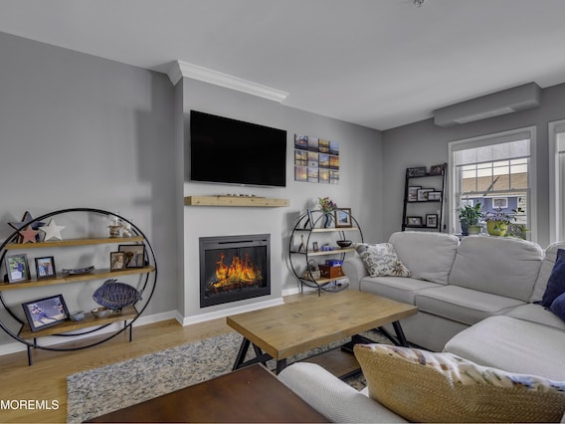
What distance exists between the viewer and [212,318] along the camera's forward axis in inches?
125

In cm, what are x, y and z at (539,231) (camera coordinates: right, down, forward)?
(304, 23, 355)

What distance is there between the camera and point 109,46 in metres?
2.63

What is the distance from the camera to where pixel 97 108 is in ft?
9.20

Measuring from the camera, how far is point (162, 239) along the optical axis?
3137 millimetres

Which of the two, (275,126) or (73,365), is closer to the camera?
(73,365)

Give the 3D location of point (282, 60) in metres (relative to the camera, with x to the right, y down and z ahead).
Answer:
(0.00, -1.47, 2.90)

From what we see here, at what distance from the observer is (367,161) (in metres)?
5.11

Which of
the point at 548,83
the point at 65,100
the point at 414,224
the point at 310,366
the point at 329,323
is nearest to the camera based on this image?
the point at 310,366

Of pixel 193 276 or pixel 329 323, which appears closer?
pixel 329 323

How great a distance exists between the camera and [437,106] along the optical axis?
164 inches

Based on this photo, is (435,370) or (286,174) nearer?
(435,370)

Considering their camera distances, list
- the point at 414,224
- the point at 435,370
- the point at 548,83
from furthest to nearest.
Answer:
1. the point at 414,224
2. the point at 548,83
3. the point at 435,370

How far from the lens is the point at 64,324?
237cm

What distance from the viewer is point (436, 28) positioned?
242 cm

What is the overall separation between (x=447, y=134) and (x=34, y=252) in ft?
16.9

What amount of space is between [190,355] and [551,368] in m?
2.22

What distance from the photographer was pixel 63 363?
225 cm

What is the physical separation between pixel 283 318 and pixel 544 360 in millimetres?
1340

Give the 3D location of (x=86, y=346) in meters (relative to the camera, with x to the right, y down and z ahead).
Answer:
(-1.61, 1.10, 2.42)

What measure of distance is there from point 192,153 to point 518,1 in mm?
2865

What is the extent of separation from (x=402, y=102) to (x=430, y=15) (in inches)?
71.0

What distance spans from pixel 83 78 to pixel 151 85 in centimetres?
60
